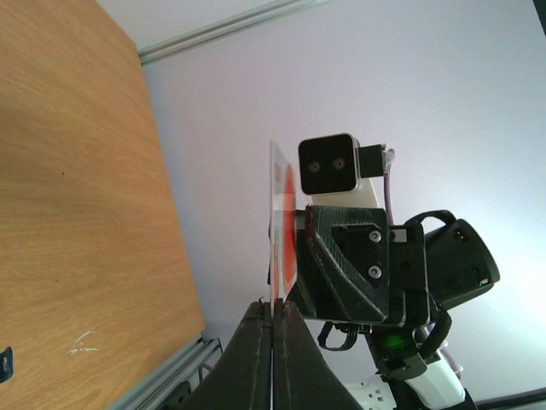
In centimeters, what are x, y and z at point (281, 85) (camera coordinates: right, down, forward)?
(2.8, -28.4, 81.4)

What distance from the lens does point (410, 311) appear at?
19.5cm

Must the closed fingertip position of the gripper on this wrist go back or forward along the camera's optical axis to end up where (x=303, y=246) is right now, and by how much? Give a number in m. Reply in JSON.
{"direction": "forward", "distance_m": 0.107}

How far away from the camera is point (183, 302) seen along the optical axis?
25.81 inches

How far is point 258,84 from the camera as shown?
2.697 ft

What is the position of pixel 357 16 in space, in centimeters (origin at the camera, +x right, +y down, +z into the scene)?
(21.3, -45.2, 80.7)

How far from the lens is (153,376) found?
0.49 metres

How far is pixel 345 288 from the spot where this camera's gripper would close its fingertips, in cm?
7.5

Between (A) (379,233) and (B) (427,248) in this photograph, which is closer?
(A) (379,233)

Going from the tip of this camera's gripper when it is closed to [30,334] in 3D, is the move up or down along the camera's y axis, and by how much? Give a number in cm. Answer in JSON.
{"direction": "down", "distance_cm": 9.0}

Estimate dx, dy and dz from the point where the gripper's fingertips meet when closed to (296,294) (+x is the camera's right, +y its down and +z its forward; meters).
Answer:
(0.014, 0.019, 0.097)

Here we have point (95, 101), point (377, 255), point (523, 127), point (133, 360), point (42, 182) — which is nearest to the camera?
point (377, 255)

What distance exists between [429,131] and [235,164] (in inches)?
17.77

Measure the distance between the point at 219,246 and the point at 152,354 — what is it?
0.31 meters

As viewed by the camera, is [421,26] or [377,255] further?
[421,26]

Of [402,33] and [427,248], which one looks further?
[402,33]

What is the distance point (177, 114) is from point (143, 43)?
0.655ft

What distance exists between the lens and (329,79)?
31.44 inches

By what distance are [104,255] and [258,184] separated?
1.324ft

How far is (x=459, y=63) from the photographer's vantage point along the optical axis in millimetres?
757

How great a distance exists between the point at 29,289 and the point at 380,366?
13.45 inches

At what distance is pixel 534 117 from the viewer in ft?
2.36

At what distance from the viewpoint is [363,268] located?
179mm

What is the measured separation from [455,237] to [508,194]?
1.910 feet

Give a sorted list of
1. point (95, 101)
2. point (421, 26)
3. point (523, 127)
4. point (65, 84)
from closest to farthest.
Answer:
point (65, 84) < point (95, 101) < point (523, 127) < point (421, 26)

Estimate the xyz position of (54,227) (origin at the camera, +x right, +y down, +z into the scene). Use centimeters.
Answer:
(-24.8, 2.9, 37.9)

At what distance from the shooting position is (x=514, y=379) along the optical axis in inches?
26.50
